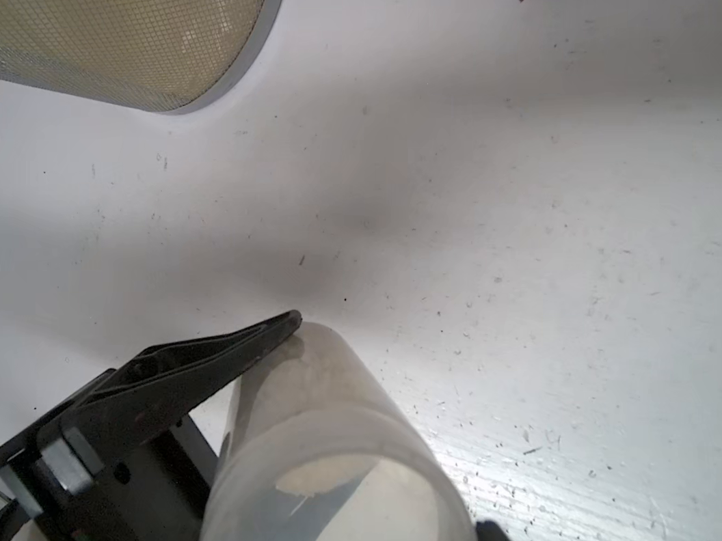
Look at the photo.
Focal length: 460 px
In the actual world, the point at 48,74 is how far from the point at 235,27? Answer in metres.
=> The direct distance between the point at 48,74 and the point at 235,27 works out to 0.121 m.
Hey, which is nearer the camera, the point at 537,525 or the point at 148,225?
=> Between the point at 148,225 and the point at 537,525, the nearer to the camera turns out to be the point at 537,525.
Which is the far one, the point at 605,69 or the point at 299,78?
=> Between the point at 605,69 and the point at 299,78, the object deeper in the scene is the point at 299,78.
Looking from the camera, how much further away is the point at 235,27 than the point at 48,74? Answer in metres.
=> Subtracting the depth of the point at 48,74 from that of the point at 235,27 gives 0.048 m.
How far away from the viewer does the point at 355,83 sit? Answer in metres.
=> The camera is separated from the point at 355,83 by 0.314 m.
